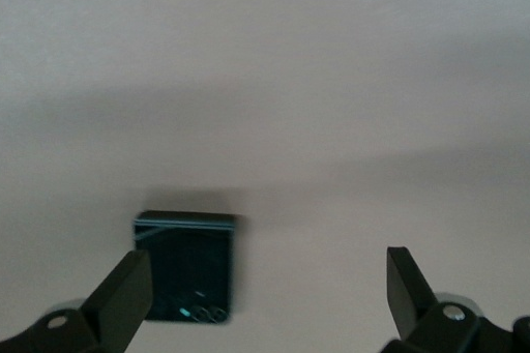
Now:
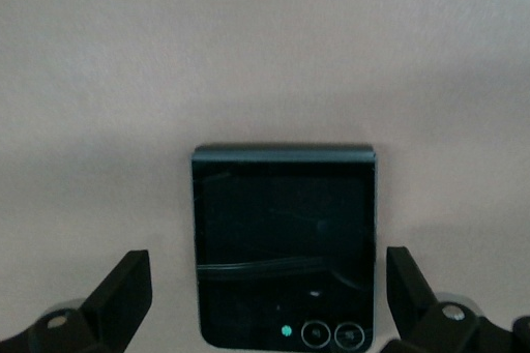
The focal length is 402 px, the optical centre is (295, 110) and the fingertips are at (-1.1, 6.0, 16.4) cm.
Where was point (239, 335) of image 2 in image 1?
[158, 314]
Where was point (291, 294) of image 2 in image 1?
[188, 294]
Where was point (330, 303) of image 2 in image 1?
[209, 299]
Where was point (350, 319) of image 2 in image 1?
[219, 307]
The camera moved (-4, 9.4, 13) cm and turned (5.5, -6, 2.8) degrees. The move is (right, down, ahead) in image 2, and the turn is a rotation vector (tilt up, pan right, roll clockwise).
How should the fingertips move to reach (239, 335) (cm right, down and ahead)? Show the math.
Same point in image 1: (158, 314)
Lens distortion: small, but there's too little parallax to triangulate reliably
Depth by eye: about 16.0 cm
Right of the camera = (x - centre x) * depth / focal length = (239 - 295) * 16.0 / 402 = -2.2 cm
Down from the camera = (y - centre y) * depth / focal length = (335 - 110) * 16.0 / 402 = 9.0 cm
From the fingertips = (right, down, depth) - fingertips = (-2.2, 9.0, 16.0) - (-1.1, 6.0, 16.4) = (-1.1, 3.0, -0.4) cm
Would the fingertips close on that exact spot? no
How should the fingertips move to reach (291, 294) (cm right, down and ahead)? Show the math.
Same point in image 1: (188, 294)
Lens distortion: small
Without the rotation = (188, 294) rotated by (-5.5, 6, -2.8) degrees = (238, 343)
Shift in x = 238 - 291 = -53 px
Pixels from centre = 238 - 295 = -57 px
Depth = (focal length * move right - pixels from centre * move ahead) / shift = (402 * (-4) - (-57) * 13) / (-53) = (-1608 - (-741)) / (-53) = -867 / (-53) = 16.4 cm
Right of the camera = (x - centre x) * depth / focal length = (291 - 295) * 16.4 / 402 = -0.2 cm
Down from the camera = (y - centre y) * depth / focal length = (294 - 110) * 16.4 / 402 = 7.5 cm
From the fingertips = (right, down, depth) - fingertips = (-0.2, 7.5, 16.4) - (-1.1, 6.0, 16.4) = (0.9, 1.5, 0.0) cm
Would the fingertips close on that exact spot? maybe
